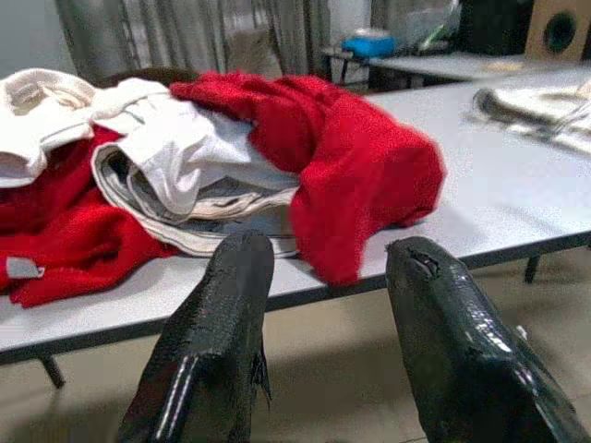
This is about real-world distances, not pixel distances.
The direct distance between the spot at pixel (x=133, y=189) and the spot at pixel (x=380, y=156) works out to 0.207 m.
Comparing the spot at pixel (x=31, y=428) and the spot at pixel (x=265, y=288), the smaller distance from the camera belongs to the spot at pixel (x=265, y=288).
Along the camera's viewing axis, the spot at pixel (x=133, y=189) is 0.317 m out.
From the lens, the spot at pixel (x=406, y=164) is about 0.308 m away.
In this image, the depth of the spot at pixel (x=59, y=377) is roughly 1.014 m.
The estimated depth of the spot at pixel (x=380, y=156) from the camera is 0.287 m.
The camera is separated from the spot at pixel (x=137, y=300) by 0.280 m.
